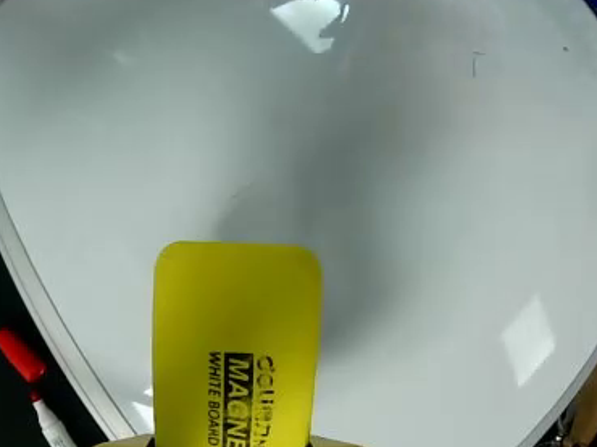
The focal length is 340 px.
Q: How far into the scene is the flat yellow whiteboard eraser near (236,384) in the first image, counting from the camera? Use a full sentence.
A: The depth of the flat yellow whiteboard eraser near (236,384) in the first image is 8.1 centimetres.
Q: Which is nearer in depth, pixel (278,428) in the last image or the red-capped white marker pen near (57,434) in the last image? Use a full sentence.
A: Looking at pixel (278,428) in the last image and the red-capped white marker pen near (57,434) in the last image, what sits nearer the lens is pixel (278,428) in the last image.
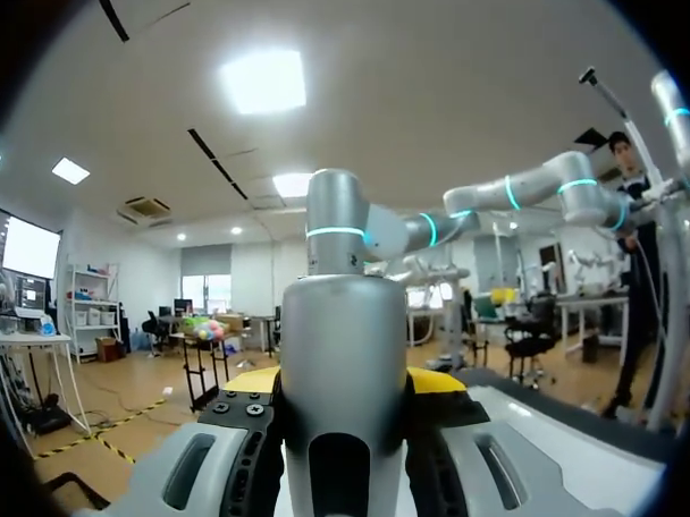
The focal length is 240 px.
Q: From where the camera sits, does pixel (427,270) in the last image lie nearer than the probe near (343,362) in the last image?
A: Nope
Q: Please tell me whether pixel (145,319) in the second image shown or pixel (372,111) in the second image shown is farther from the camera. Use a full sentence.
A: From the camera's viewpoint, the farther of pixel (145,319) in the second image shown and pixel (372,111) in the second image shown is pixel (145,319) in the second image shown.
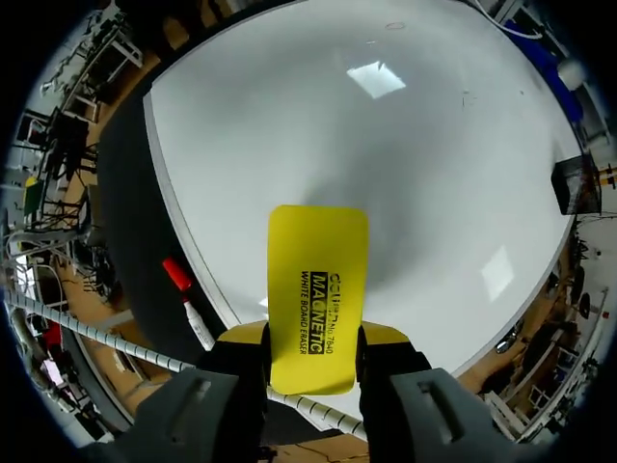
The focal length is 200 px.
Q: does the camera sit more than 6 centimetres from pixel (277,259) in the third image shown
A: Yep
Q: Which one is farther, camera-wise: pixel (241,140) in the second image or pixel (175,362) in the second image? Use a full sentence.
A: Between pixel (241,140) in the second image and pixel (175,362) in the second image, the object deeper in the scene is pixel (175,362) in the second image.
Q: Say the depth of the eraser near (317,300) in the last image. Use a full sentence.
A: The distance between the lens and the eraser near (317,300) in the last image is 8.7 centimetres.
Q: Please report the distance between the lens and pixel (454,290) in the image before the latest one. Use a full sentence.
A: From where the picture was taken, pixel (454,290) in the image before the latest one is about 194.0 centimetres away.
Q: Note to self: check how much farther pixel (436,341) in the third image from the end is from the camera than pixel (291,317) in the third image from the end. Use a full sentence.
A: Along the optical axis, pixel (436,341) in the third image from the end is offset behind pixel (291,317) in the third image from the end by 9.2 centimetres.
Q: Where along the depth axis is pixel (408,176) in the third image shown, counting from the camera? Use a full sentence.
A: The camera is separated from pixel (408,176) in the third image shown by 15.6 centimetres.
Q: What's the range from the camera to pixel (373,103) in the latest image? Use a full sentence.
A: The camera is separated from pixel (373,103) in the latest image by 15.8 centimetres.
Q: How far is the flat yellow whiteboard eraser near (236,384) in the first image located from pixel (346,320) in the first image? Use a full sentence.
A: The vector from the flat yellow whiteboard eraser near (236,384) in the first image to pixel (346,320) in the first image has a length of 10.3 centimetres.
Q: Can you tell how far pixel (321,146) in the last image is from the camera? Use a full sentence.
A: The distance between the lens and pixel (321,146) in the last image is 16.2 centimetres.
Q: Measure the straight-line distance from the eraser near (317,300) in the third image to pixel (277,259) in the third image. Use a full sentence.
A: Between the eraser near (317,300) in the third image and pixel (277,259) in the third image, the distance is 2.5 centimetres.
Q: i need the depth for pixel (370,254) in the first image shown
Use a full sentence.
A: Pixel (370,254) in the first image shown lies at roughly 18.2 centimetres from the camera.
